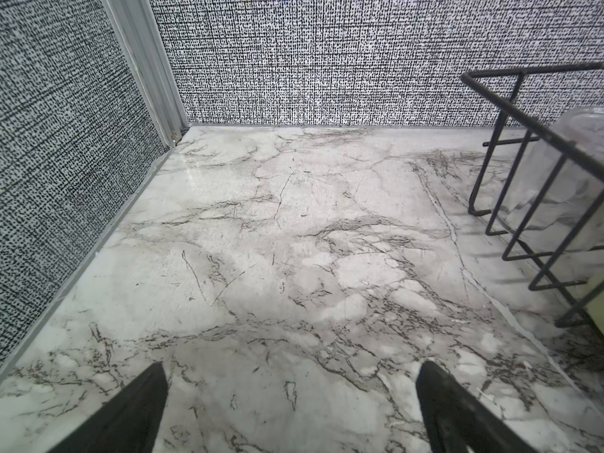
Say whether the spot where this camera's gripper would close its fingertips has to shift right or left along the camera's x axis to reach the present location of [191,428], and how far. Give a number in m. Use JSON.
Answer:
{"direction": "left", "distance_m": 0.064}

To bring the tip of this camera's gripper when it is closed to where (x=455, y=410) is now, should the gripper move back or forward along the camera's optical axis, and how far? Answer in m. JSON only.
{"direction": "back", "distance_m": 0.028}

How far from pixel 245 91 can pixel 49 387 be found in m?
0.42

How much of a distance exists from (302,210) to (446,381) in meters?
0.21

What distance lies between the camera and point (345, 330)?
19.3 cm

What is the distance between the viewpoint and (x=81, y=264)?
0.958ft

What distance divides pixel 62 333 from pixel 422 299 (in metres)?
0.29

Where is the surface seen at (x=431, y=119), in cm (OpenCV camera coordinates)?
(20.7, -16.1, 42.6)

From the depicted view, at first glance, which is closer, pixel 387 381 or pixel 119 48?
pixel 387 381

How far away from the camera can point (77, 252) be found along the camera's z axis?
0.968 ft

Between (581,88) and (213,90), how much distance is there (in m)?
0.55

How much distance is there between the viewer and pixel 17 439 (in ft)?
0.48

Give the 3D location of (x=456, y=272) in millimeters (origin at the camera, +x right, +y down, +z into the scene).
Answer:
(132, 38, 225)

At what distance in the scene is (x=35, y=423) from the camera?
0.15 m

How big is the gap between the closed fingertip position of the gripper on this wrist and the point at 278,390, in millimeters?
89

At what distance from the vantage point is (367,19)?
0.36 m

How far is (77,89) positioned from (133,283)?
243 mm

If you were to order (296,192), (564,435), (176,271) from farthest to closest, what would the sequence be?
1. (296,192)
2. (176,271)
3. (564,435)

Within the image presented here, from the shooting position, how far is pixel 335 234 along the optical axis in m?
0.26

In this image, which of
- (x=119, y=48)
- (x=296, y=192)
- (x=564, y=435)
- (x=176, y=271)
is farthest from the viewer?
(x=119, y=48)

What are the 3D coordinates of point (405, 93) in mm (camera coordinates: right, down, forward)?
(159, -193, 409)

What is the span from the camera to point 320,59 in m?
0.39

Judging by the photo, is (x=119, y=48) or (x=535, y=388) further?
(x=119, y=48)

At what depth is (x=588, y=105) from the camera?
1.311 ft

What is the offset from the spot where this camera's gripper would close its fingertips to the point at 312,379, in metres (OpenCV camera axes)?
(0.013, 0.044, 0.078)

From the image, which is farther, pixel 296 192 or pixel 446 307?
pixel 296 192

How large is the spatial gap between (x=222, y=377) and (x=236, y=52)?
41.5 cm
